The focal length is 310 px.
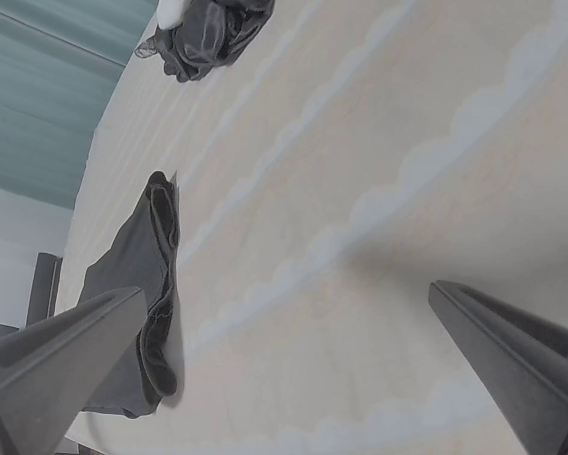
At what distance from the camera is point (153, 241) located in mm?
281

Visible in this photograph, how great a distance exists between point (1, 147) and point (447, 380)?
2764mm

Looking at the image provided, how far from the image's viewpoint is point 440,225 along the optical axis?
106 millimetres

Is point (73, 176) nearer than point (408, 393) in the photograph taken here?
No

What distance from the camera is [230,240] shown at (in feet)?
0.699

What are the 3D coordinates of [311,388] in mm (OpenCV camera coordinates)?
(12, 73, 140)

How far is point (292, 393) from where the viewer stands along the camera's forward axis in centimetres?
14.8

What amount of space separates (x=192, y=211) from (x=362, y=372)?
7.75 inches

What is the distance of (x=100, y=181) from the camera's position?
2.617 feet

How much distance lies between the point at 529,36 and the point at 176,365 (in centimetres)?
29.2

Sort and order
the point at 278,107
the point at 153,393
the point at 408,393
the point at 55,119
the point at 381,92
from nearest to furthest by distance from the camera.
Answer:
the point at 408,393 → the point at 381,92 → the point at 278,107 → the point at 153,393 → the point at 55,119

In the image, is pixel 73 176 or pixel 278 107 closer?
pixel 278 107

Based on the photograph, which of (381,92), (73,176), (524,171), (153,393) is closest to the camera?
(524,171)

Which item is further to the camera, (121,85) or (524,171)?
(121,85)

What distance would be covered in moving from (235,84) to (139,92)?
531 mm

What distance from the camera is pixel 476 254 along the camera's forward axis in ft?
0.313

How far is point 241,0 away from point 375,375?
28.8cm

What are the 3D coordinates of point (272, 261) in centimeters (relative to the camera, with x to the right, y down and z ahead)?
(-0.6, 1.9, 17.5)

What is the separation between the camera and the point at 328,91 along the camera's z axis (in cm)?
16.1

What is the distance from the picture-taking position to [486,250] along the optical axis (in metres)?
0.093

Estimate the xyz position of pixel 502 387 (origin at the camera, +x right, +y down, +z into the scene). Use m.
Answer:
(0.050, 0.041, 0.064)

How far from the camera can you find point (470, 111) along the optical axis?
9.9 cm

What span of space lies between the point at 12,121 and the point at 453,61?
251.9cm
